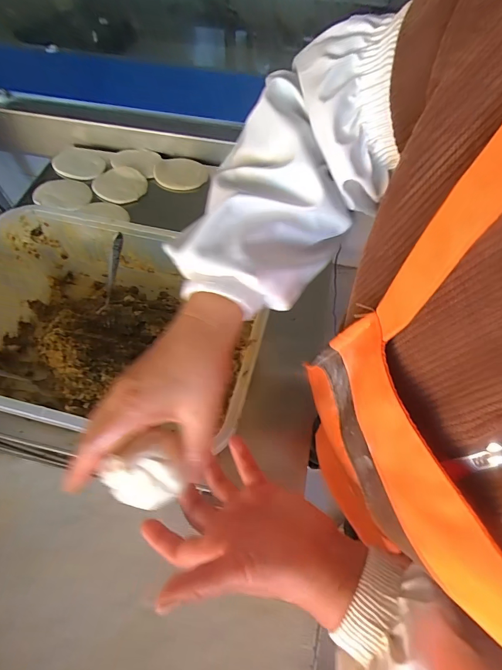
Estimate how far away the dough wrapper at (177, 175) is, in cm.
77.1
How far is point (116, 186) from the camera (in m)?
0.727
